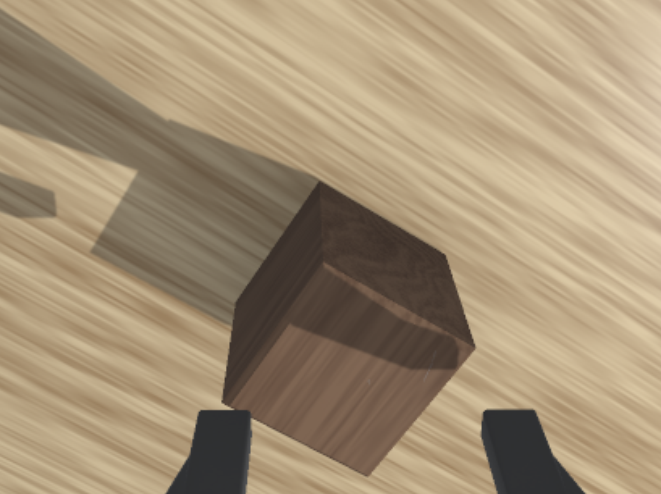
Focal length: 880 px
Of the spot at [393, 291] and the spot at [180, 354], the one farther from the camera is the spot at [180, 354].
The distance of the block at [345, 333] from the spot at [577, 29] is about 9.0 cm.
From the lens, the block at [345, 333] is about 18.4 cm away.
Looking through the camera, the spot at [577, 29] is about 20.4 cm away.
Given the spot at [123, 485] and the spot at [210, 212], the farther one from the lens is the spot at [123, 485].
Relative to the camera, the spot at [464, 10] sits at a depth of 20.1 cm.
